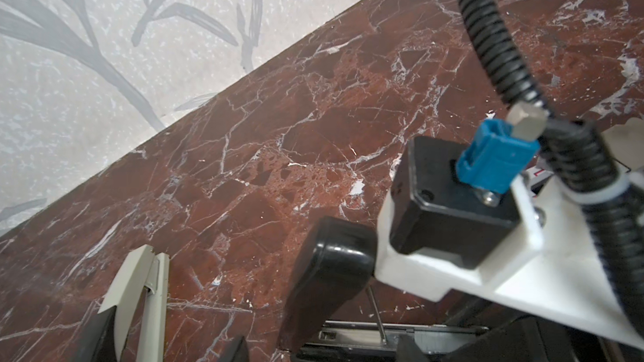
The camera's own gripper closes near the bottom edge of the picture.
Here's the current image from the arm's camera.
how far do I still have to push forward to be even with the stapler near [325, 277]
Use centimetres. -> 2.8 cm.
